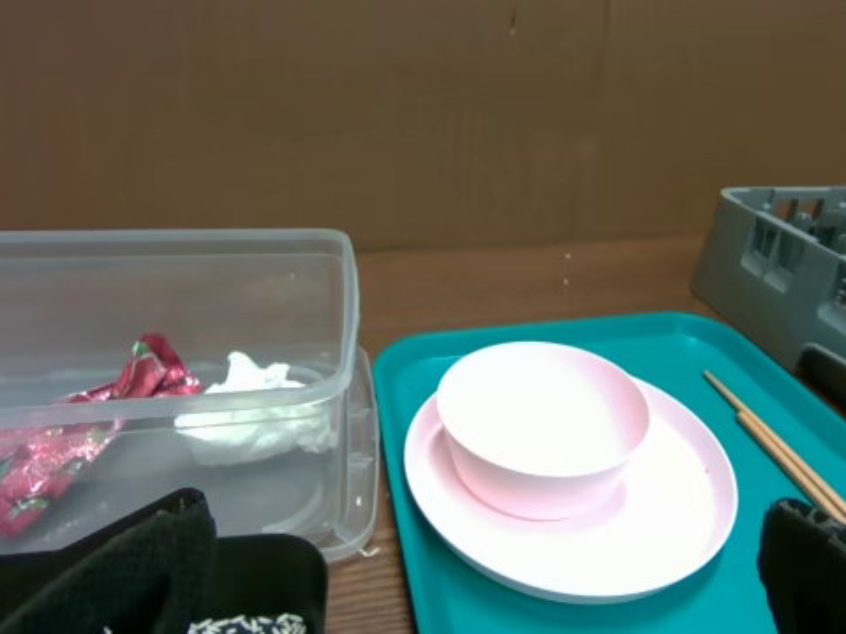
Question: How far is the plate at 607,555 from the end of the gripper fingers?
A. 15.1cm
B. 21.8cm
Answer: B. 21.8cm

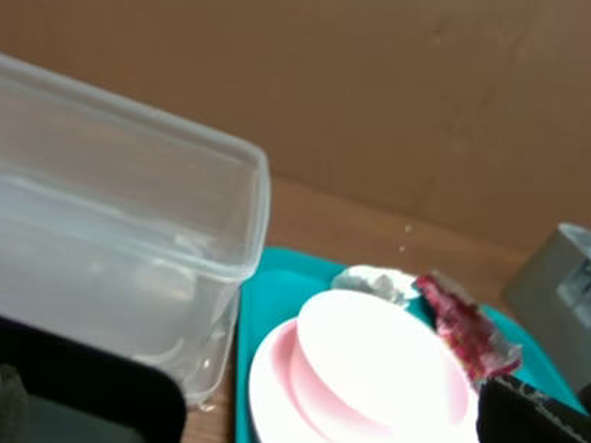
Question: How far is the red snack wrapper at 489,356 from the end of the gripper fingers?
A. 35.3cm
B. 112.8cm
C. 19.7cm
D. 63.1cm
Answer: A. 35.3cm

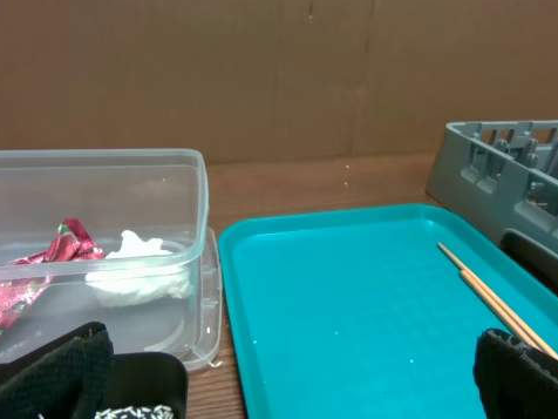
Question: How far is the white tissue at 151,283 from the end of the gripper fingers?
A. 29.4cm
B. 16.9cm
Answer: B. 16.9cm

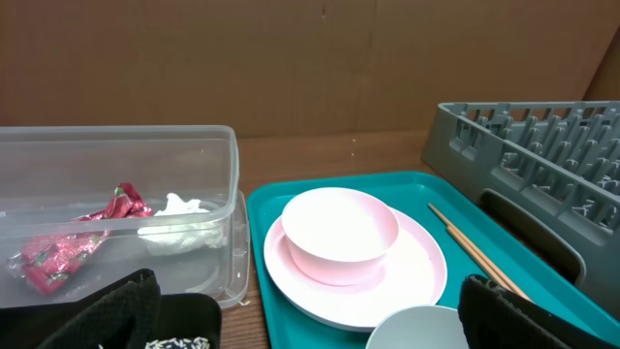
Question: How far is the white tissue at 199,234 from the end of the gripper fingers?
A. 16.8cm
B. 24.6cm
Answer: A. 16.8cm

